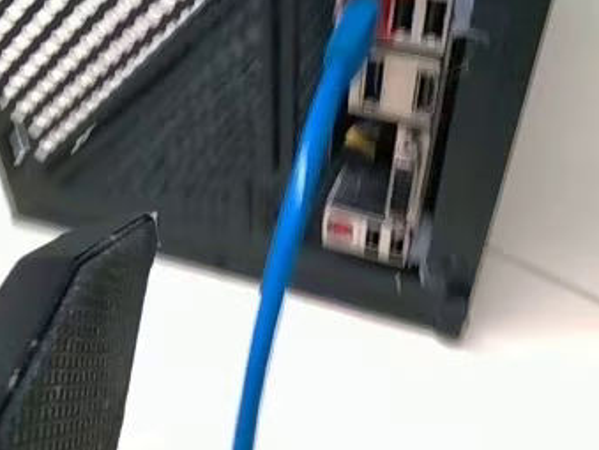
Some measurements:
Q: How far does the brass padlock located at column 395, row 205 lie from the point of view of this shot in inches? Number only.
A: no brass padlock in this image
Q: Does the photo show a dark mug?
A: nope
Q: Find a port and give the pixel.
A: column 375, row 4
